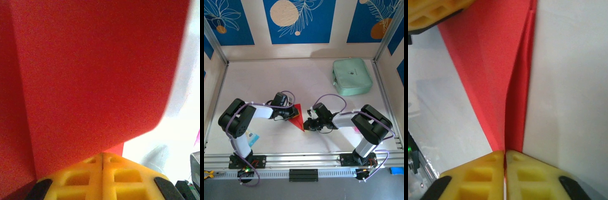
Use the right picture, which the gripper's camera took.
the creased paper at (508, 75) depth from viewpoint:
80 mm
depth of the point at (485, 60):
91 mm
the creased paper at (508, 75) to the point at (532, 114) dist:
22 mm
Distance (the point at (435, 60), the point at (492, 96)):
84 mm
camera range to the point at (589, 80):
56 mm
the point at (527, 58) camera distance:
70 mm
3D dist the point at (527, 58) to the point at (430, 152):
217 mm
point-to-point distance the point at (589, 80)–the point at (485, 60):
55 mm
